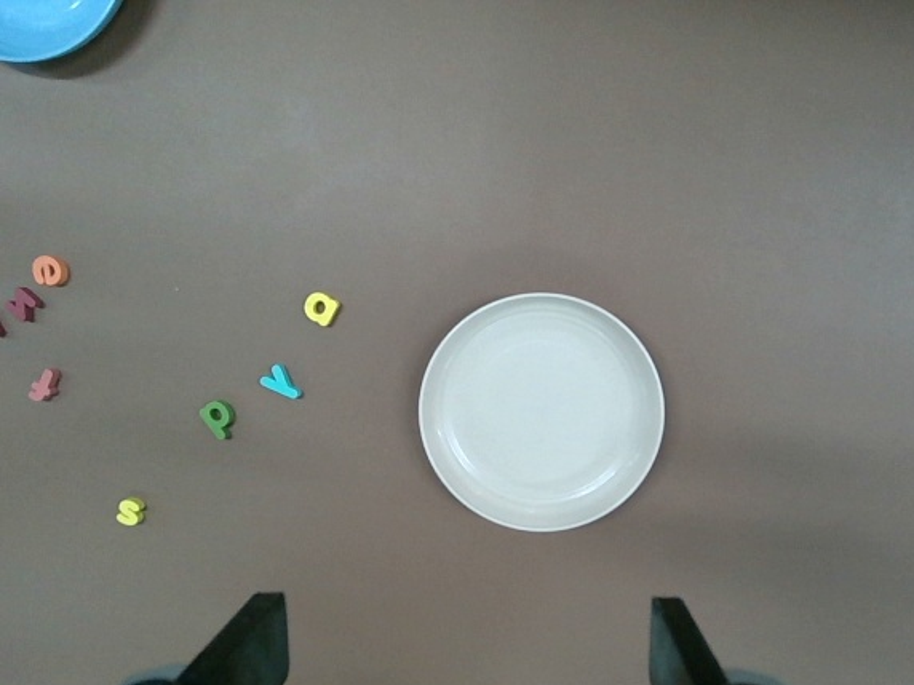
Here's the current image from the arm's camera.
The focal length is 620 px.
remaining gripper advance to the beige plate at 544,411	36.0 cm
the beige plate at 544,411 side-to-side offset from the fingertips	3.8 cm right
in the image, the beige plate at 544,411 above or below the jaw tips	above
